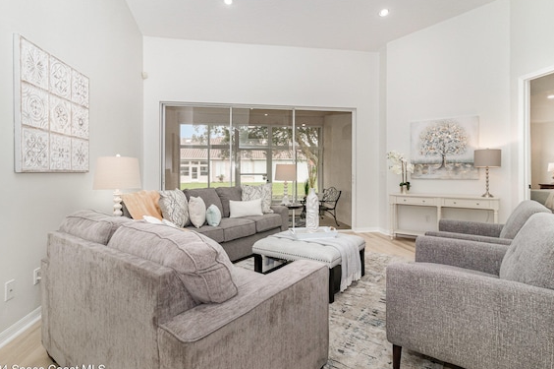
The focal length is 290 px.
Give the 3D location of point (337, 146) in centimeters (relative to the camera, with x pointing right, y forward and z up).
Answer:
(118, 566, 75)

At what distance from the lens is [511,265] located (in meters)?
1.51

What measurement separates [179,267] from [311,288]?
2.19 ft

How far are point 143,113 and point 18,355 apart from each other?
3916 mm

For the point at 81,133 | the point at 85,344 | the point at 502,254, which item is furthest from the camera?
the point at 81,133

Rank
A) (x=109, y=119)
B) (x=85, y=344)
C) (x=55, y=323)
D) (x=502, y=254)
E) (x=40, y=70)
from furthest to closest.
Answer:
1. (x=109, y=119)
2. (x=40, y=70)
3. (x=502, y=254)
4. (x=55, y=323)
5. (x=85, y=344)

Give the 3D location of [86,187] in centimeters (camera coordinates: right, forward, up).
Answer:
(-193, 306, -3)

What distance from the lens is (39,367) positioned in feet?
5.67

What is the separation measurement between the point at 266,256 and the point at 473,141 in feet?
12.2

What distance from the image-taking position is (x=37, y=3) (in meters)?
2.30

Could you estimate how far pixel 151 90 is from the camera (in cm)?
502

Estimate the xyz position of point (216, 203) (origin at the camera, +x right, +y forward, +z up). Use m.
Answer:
(-0.86, 4.25, -0.26)

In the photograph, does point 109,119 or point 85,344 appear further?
point 109,119

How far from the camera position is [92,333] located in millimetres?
1287

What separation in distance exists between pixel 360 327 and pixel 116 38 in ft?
14.0

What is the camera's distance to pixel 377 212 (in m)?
5.60

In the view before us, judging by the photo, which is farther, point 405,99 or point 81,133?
point 405,99

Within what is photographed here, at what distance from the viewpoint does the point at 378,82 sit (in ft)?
18.2

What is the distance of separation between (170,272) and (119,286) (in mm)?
268

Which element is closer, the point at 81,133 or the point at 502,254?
the point at 502,254

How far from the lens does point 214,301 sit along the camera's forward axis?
1.08 meters

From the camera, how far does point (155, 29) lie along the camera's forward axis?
475 centimetres

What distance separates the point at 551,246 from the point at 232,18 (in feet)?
15.3
